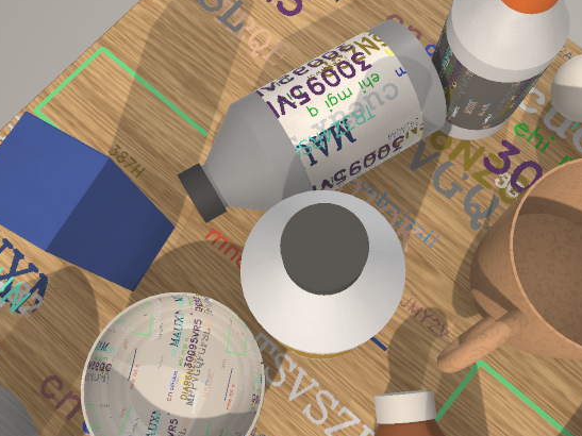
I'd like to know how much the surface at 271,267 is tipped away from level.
53 degrees.
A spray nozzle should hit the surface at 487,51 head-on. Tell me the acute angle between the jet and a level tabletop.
34 degrees.
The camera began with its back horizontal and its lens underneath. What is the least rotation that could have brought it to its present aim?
16 degrees.
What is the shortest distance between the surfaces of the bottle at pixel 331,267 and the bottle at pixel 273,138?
1.1 centimetres.
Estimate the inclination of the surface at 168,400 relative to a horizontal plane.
0 degrees.
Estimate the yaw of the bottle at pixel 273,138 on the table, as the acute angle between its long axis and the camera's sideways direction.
30 degrees.
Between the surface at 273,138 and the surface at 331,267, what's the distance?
10.9 centimetres.
